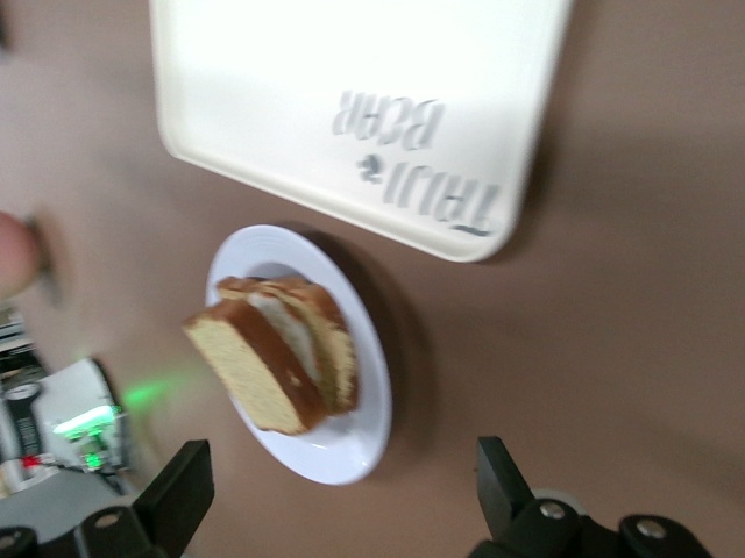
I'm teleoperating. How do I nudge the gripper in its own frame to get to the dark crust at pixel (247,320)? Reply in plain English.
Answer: 7 cm left, 2 cm up and 14 cm forward in the gripper frame.
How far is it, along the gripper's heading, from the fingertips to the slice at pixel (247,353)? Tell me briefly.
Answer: About 14 cm, forward only.
